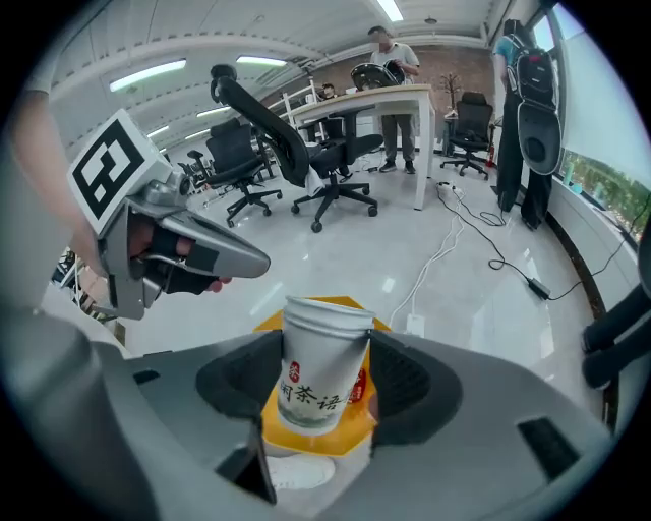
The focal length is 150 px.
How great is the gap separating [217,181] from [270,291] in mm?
1071

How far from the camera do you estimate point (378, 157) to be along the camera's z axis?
228.3 centimetres

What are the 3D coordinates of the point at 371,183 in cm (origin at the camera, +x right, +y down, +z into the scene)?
(47.3, -76.2, 143.4)

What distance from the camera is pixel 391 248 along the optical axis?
720mm

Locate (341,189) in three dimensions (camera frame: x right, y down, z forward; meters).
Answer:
(0.113, -0.485, 1.023)

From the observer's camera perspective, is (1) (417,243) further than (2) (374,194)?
No

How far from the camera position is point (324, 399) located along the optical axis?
81mm

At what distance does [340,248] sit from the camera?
2.607ft

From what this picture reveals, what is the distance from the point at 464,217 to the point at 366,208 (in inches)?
26.91

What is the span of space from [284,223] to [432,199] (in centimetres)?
117.0

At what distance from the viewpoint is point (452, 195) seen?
39.92 inches

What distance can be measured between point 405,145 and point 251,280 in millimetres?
2045

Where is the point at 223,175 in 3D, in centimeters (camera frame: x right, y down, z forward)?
(-82.0, -67.0, 101.5)

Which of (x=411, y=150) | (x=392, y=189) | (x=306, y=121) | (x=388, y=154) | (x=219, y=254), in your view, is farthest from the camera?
(x=388, y=154)

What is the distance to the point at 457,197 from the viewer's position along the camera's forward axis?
98.1 cm

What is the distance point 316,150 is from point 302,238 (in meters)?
0.523

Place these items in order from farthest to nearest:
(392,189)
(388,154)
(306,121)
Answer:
(388,154)
(392,189)
(306,121)

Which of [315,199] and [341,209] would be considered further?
[315,199]

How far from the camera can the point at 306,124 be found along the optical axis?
936 mm

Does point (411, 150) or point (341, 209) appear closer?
point (341, 209)

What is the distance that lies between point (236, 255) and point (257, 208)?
163.9 centimetres

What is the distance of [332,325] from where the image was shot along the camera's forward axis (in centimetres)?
8.1

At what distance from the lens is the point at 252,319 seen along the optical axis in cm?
58.0
